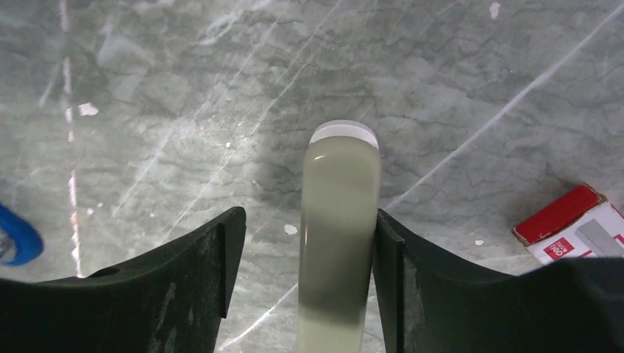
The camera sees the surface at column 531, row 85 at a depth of 12.8 cm.
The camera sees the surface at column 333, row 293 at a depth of 12.3 cm.
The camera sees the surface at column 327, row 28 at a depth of 12.4 cm.
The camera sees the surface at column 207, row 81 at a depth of 13.8 cm.
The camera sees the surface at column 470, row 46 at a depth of 12.3 cm.
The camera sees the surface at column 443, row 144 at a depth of 14.2 cm.
